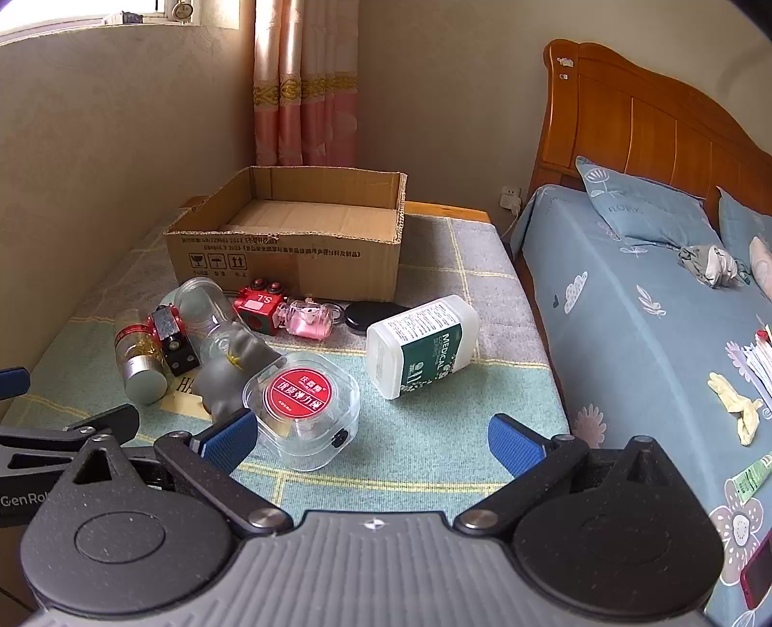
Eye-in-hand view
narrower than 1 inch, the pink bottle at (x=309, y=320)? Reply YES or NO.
NO
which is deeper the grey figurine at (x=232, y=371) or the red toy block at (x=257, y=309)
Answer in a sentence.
Comparing the red toy block at (x=257, y=309) and the grey figurine at (x=232, y=371), the more distant object is the red toy block.
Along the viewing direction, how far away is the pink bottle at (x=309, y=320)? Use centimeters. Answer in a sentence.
The range from the camera to the pink bottle at (x=309, y=320) is 33.5 centimeters.
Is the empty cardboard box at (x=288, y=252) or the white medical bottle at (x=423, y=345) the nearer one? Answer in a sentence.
Between the empty cardboard box at (x=288, y=252) and the white medical bottle at (x=423, y=345), the one more in the foreground is the white medical bottle.
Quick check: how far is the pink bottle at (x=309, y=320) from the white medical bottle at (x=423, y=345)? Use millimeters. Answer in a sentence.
The vector from the pink bottle at (x=309, y=320) to the white medical bottle at (x=423, y=345) has a length of 121 millimeters.
